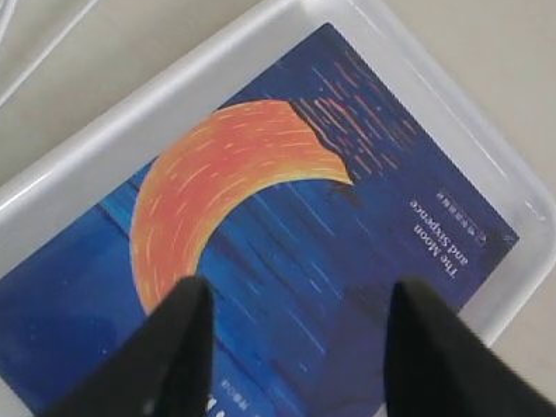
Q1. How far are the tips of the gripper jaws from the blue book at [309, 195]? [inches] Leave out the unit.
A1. 7.8

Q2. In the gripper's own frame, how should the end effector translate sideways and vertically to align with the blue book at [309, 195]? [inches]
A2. 0.1 right; 2.5 down

